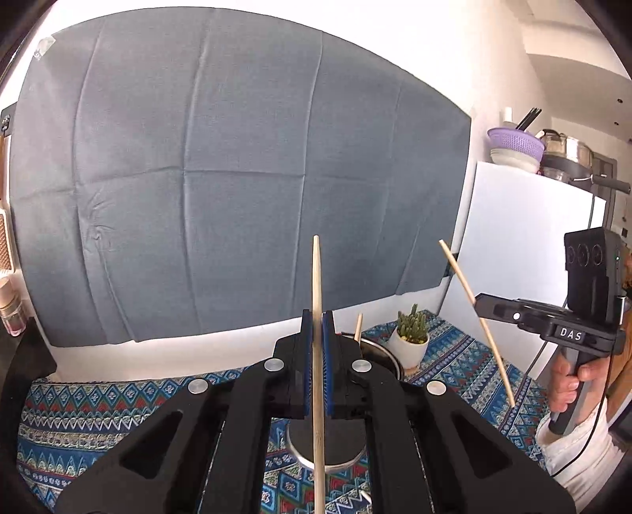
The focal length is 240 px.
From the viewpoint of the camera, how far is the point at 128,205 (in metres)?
0.289

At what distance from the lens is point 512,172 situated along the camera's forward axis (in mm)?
576

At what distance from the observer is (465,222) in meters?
0.774

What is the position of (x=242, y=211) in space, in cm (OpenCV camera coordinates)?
(-12.1, -7.8, 39.0)

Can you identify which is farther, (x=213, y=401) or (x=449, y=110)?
(x=449, y=110)

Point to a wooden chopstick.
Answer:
(316, 277)

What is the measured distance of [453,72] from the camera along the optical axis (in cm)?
49.8

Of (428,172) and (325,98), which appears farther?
(428,172)

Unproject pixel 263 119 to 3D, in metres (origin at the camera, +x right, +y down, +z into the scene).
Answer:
(-0.084, -0.226, 0.347)

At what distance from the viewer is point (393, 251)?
61.5cm

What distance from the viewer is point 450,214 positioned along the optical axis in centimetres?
70.5

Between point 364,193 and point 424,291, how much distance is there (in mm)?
467

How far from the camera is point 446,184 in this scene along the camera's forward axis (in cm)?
64.3

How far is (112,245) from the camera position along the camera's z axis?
0.963 feet

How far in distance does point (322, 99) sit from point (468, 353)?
64.2 centimetres

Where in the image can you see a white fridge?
(525, 237)

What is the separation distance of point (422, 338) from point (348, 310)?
0.235 m

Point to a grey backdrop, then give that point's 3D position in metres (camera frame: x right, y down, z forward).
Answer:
(237, 178), at (-0.124, -0.128, 0.364)

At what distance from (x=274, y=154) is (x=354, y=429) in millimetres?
421

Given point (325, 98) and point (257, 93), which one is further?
point (325, 98)
